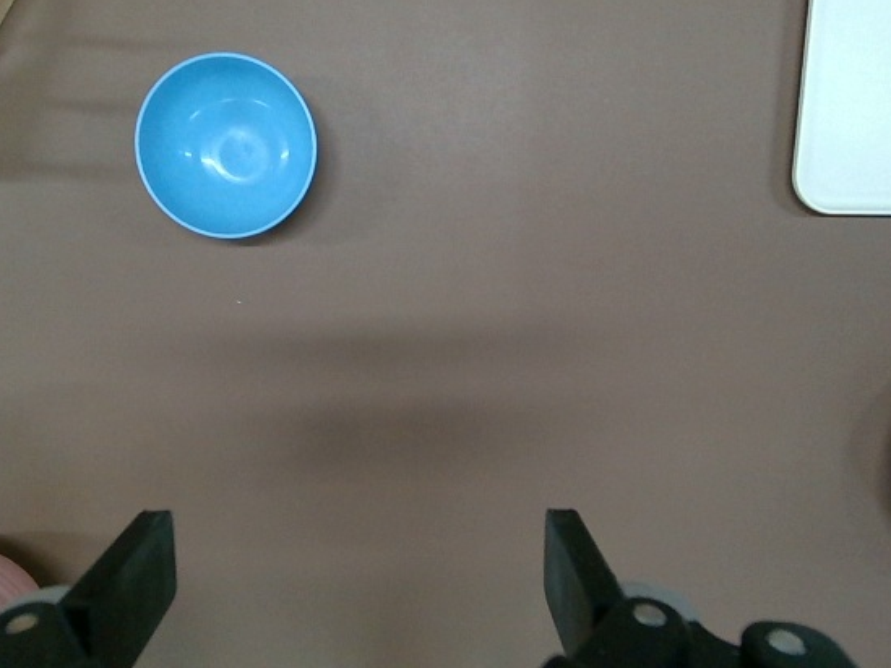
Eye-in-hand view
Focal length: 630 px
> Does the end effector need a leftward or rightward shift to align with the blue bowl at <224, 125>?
Left, that's it.
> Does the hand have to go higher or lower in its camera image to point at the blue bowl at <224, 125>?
Shift up, then it points at the blue bowl at <224, 125>.
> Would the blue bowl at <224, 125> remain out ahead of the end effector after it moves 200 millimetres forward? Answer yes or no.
yes
